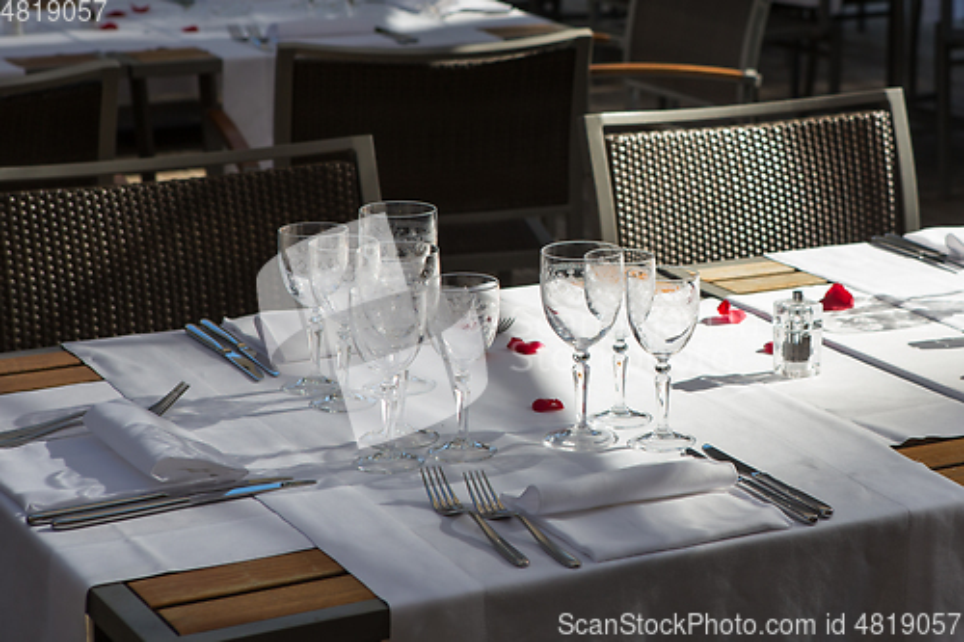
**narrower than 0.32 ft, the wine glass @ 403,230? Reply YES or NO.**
YES

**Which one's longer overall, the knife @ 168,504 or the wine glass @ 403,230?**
the wine glass

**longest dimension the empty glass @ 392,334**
0.6 ft

